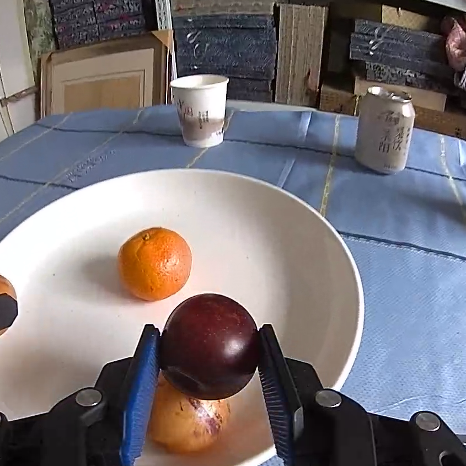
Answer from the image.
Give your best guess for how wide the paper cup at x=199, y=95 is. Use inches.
2.3 inches.

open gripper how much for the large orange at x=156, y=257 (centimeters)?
4.5 centimeters.

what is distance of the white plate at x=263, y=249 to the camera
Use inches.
9.7 inches.

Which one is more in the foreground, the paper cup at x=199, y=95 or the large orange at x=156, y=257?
The large orange.

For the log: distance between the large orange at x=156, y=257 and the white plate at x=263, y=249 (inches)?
3.4 inches.

